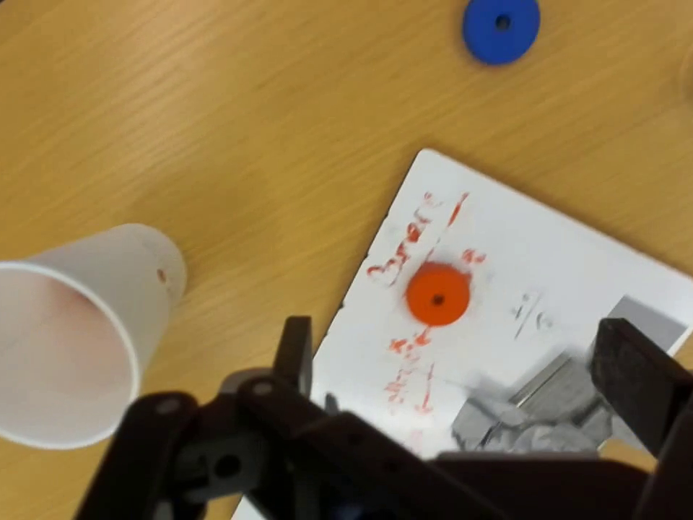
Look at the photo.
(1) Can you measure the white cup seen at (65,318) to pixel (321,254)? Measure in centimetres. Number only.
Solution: 14.7
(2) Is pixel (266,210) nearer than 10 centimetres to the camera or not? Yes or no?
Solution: no
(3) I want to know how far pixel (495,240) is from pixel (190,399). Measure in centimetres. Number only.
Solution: 23.0
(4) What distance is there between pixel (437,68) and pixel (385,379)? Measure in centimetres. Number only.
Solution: 18.9
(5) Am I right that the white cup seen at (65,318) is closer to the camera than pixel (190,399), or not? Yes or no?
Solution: no
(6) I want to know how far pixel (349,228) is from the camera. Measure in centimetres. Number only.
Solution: 31.3
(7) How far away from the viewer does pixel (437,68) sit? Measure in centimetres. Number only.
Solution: 28.1
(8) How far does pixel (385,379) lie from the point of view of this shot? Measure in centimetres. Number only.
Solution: 33.9
